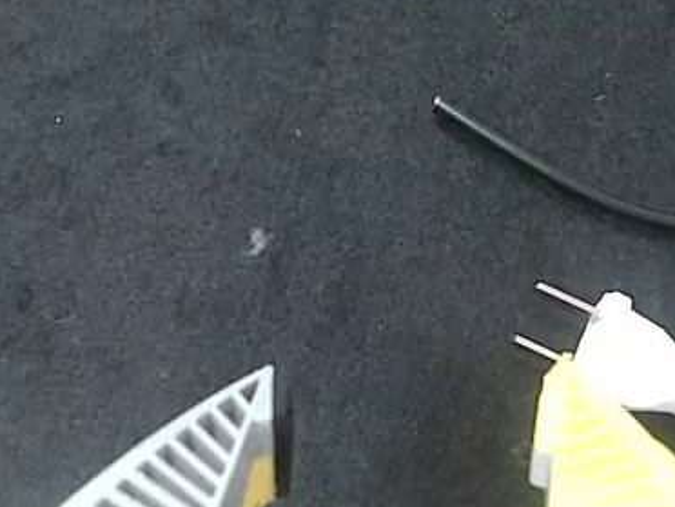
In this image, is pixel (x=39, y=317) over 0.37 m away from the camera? No.
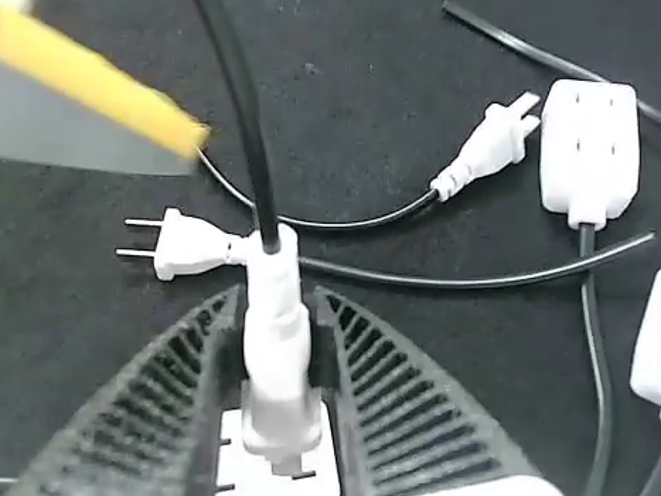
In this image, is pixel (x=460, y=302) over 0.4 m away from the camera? No.
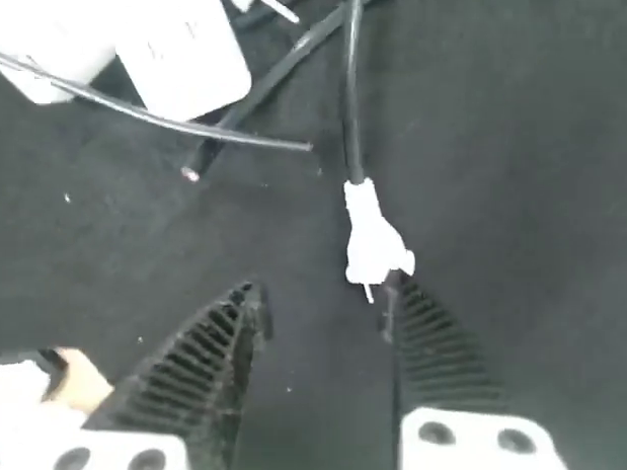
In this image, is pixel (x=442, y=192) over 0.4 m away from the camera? No.
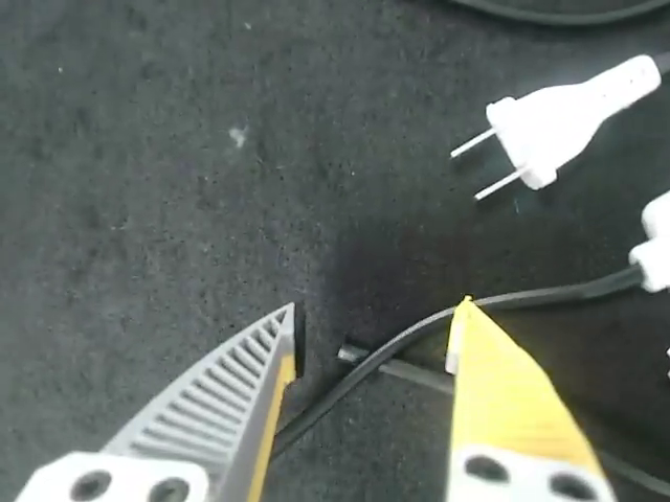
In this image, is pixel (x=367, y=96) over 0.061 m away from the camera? Yes.
